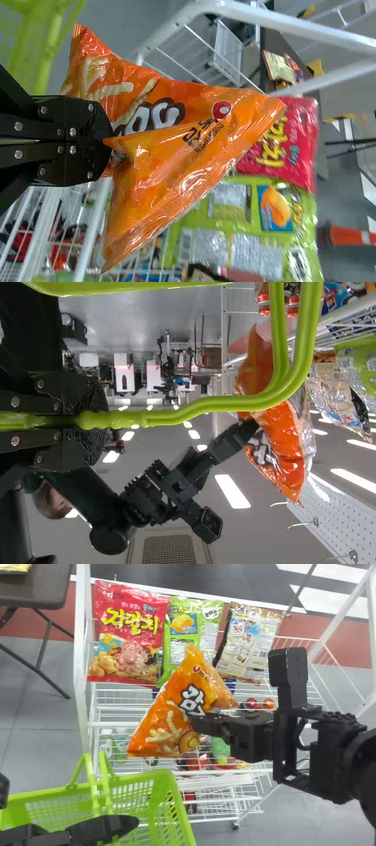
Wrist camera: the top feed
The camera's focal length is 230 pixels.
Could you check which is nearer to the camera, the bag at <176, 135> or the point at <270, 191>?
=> The bag at <176, 135>.
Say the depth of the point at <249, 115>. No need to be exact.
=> 15 cm.
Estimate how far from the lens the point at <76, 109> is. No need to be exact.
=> 13 cm.
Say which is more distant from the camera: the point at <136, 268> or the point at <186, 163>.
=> The point at <136, 268>.
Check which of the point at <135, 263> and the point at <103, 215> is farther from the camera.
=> The point at <135, 263>.
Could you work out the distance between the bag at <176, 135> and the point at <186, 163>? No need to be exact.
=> 2 cm.
